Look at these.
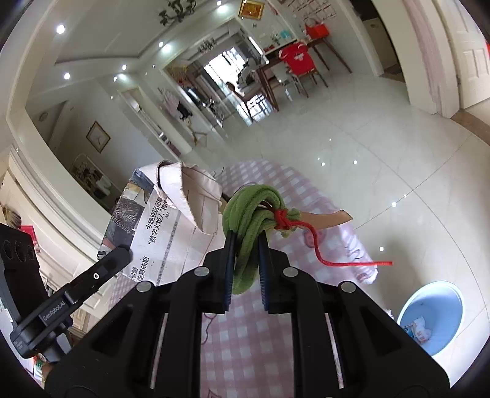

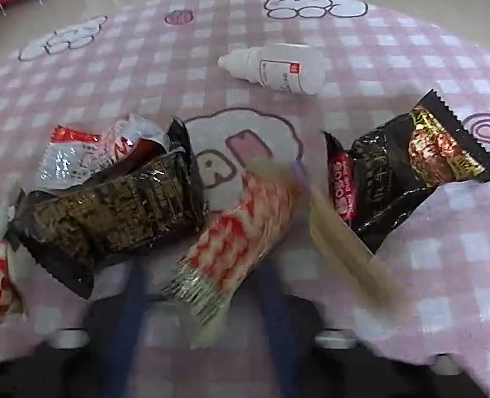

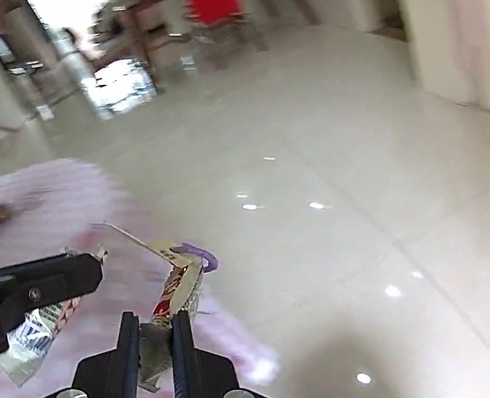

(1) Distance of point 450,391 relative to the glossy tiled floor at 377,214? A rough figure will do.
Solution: approx. 2 ft
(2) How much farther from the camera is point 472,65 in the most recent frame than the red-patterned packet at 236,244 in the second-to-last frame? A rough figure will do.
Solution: 4 ft
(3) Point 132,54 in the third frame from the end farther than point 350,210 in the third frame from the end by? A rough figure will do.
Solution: approx. 5 ft
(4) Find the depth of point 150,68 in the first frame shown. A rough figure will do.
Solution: approx. 11 ft
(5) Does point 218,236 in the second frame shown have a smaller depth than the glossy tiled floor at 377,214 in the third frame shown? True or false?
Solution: true
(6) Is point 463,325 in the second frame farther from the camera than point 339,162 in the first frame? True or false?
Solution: false
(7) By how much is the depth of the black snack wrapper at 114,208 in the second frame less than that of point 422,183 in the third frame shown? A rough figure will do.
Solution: 4 ft
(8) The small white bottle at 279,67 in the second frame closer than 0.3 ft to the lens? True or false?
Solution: false
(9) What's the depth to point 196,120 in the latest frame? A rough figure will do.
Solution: approx. 7 ft
